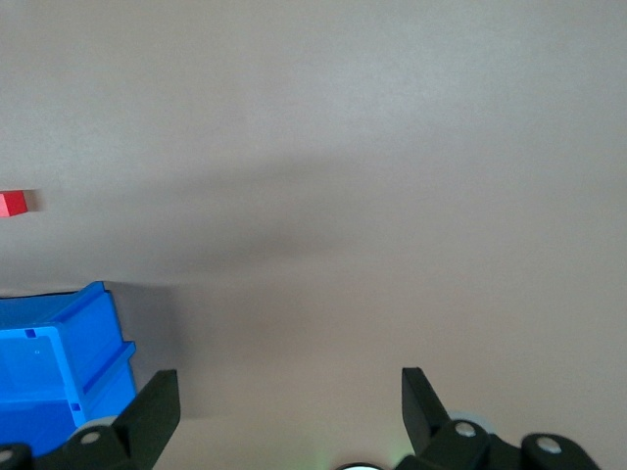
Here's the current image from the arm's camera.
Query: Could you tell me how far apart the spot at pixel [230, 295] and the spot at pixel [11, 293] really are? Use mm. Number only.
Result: 379
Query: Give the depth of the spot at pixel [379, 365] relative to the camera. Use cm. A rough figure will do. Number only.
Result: 65
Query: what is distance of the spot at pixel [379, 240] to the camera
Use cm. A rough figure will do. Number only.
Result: 58
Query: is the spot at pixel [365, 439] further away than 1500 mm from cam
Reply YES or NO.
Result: NO
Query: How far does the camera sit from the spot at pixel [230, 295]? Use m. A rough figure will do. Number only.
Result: 0.62
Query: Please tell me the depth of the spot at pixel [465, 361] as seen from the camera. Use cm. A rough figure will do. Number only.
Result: 64
